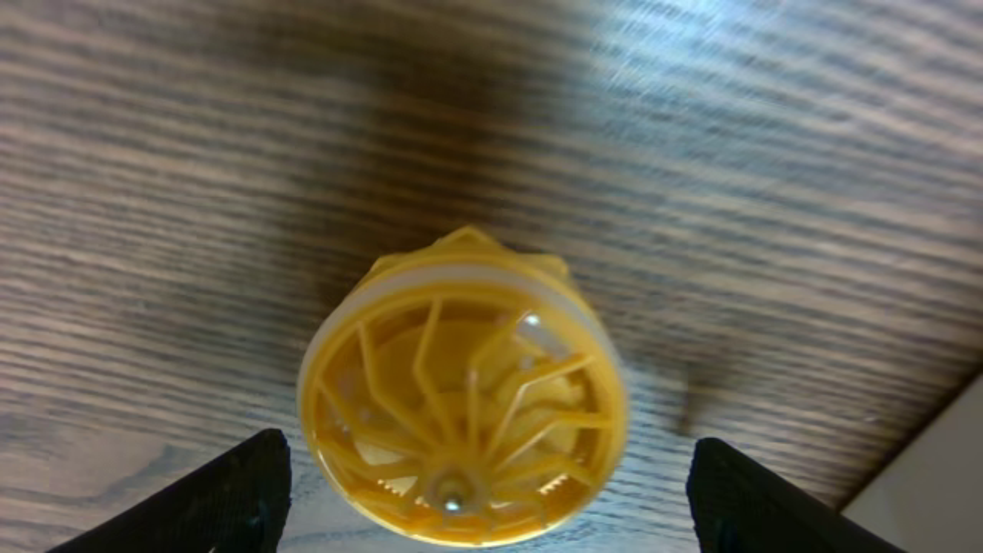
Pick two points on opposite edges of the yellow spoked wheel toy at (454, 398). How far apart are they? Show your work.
Real size ≈ 5.1 cm
Opposite edges: (323, 473), (597, 319)
Apparent size = √((597 - 323)² + (473 - 319)²) = 314 px
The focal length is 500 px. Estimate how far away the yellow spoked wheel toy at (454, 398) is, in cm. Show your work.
Distance from the camera = focal length × real size / apparent size = 500 × 5.1 / 314 = 8.1 cm
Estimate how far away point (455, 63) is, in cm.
8.0
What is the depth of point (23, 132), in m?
0.09
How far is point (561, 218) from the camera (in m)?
0.09
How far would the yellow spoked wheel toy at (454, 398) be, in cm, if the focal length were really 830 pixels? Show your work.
Distance from the camera = focal length × real size / apparent size = 830 × 5.1 / 314 = 13.5 cm
